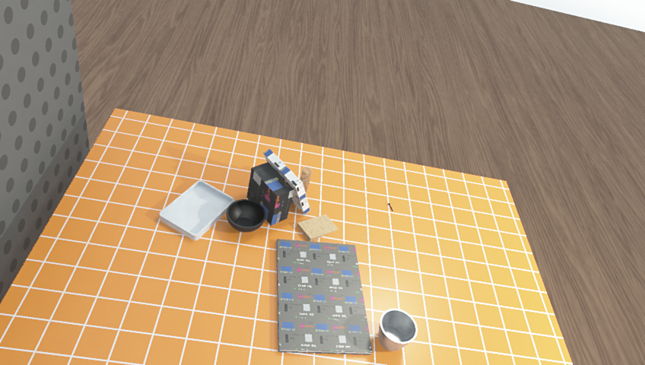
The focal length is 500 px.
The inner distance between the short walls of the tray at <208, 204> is 12.8 cm.
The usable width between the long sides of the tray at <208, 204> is 8.9 cm.
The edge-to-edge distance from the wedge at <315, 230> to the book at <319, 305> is 0.6 cm.
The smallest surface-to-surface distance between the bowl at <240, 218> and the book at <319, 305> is 4.2 cm.
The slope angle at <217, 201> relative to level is 0 degrees.
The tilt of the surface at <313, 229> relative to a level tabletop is 8 degrees.
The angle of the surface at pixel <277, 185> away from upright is 90 degrees.
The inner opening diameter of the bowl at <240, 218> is 7.4 cm.
